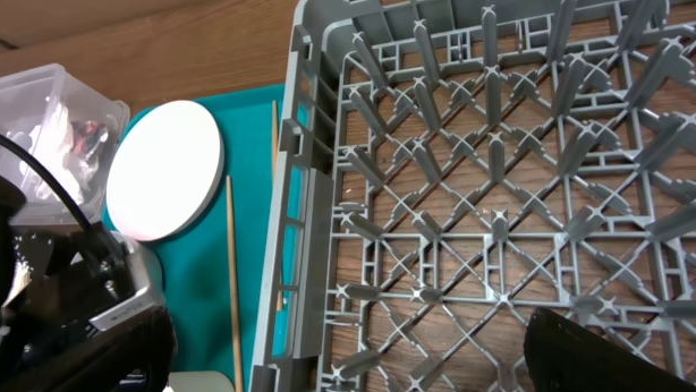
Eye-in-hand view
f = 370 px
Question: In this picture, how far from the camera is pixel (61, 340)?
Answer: Roughly 23.5cm from the viewpoint.

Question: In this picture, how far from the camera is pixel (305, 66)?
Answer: Roughly 33.9cm from the viewpoint.

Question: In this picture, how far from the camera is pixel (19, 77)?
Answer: Roughly 49.5cm from the viewpoint.

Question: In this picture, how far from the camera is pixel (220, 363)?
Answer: Roughly 37.5cm from the viewpoint.

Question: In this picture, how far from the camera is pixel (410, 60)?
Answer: Roughly 38.8cm from the viewpoint.

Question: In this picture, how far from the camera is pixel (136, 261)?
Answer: Roughly 26.4cm from the viewpoint.

